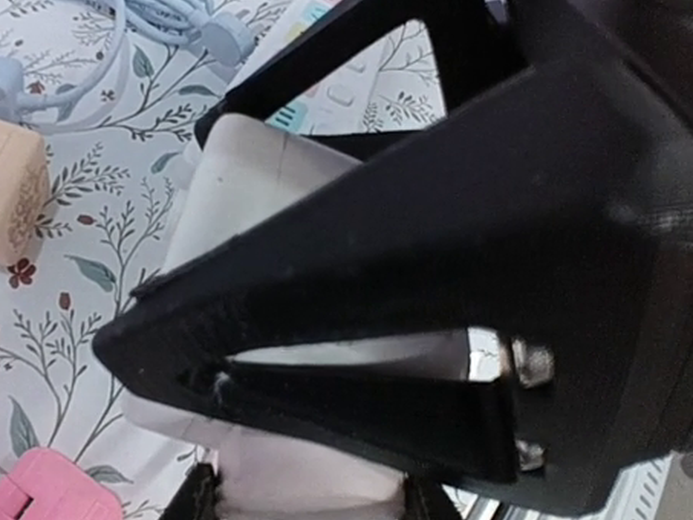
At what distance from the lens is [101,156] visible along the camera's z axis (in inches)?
11.20

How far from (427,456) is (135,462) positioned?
206mm

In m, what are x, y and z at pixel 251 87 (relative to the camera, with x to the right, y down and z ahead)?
(-0.021, -0.037, 0.108)

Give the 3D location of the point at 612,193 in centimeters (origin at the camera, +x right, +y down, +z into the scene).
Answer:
(1.8, -0.4, 3.2)

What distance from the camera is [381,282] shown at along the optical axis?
0.044 meters

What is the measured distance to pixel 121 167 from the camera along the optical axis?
0.942 ft

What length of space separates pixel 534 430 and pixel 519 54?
7.9 centimetres

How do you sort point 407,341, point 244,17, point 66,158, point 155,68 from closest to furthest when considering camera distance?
point 407,341 < point 66,158 < point 155,68 < point 244,17

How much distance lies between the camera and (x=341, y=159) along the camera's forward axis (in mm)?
108

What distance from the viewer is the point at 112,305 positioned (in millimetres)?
254

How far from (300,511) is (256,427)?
0.068 ft

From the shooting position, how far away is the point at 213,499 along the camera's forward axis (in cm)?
8.7

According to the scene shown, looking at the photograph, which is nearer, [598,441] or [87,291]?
[598,441]

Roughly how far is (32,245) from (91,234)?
0.034 metres

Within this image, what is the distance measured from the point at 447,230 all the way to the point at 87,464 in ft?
0.797

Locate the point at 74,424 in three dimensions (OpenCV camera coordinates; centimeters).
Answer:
(-13.1, 8.2, 22.2)

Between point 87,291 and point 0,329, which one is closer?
point 0,329

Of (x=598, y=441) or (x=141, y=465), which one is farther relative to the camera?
(x=141, y=465)

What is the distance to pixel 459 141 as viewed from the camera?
0.044 m

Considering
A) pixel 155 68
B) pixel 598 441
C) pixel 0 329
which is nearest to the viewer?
pixel 598 441

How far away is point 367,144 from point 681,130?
9.7cm

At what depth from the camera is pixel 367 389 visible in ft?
0.253

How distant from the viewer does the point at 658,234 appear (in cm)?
3.0
